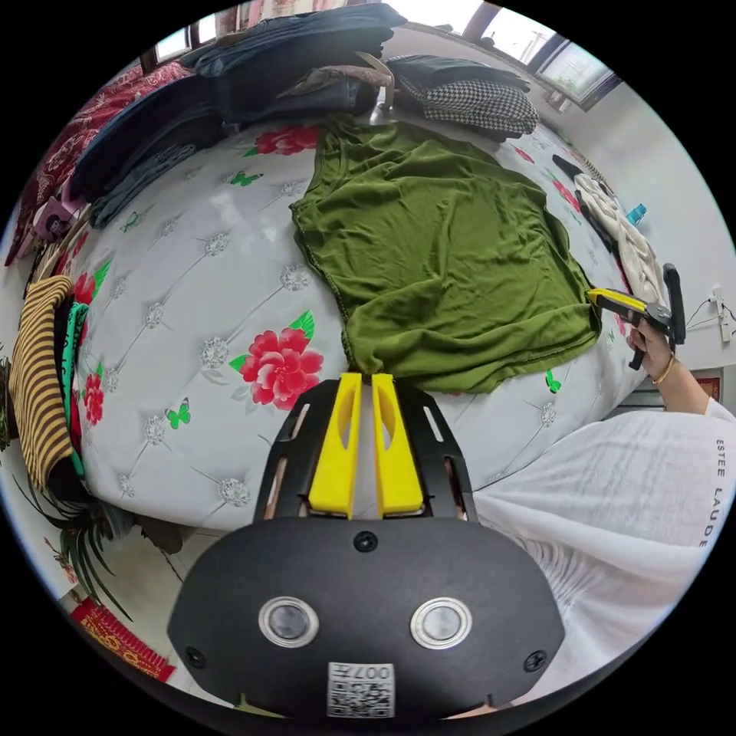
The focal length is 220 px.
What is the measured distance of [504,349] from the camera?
24.9 cm

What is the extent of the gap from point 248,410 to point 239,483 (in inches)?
3.35

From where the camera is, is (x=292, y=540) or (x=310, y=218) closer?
(x=292, y=540)

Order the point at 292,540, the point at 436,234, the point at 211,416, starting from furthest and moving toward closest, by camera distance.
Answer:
the point at 436,234 → the point at 211,416 → the point at 292,540

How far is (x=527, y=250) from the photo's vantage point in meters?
0.279

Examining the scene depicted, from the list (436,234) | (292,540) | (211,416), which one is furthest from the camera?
(436,234)

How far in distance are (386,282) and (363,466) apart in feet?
0.685

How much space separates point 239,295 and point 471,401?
30.8cm

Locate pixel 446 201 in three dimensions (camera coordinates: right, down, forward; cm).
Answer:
(11.6, -26.9, 25.9)

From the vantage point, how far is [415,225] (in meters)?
0.251

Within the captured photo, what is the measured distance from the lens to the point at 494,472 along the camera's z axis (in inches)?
9.53

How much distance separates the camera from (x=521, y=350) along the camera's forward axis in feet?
0.848

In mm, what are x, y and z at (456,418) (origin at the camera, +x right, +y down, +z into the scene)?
(100, 51, 240)

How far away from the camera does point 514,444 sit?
0.249 metres

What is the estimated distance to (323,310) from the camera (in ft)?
0.764

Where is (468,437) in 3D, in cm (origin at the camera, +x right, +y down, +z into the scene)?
(11.8, 7.6, 24.0)

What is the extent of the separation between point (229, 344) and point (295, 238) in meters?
0.144

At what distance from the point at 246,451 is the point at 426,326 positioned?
0.809ft

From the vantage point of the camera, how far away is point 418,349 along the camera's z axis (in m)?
0.236

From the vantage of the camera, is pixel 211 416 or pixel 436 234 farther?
pixel 436 234

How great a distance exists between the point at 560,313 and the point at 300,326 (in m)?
0.396

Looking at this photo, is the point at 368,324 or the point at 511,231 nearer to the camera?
the point at 368,324

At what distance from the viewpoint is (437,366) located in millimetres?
236
